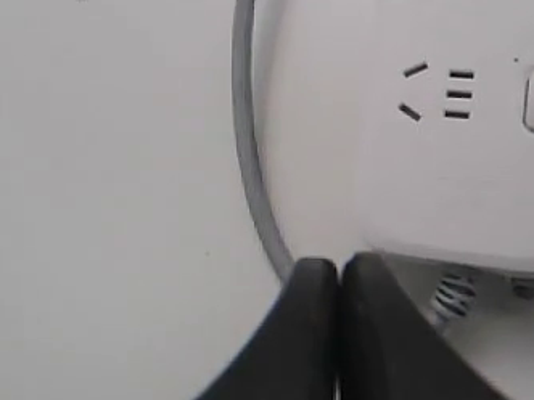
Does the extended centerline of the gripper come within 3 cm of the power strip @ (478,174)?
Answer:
No
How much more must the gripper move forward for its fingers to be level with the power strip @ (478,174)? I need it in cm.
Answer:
10.9 cm
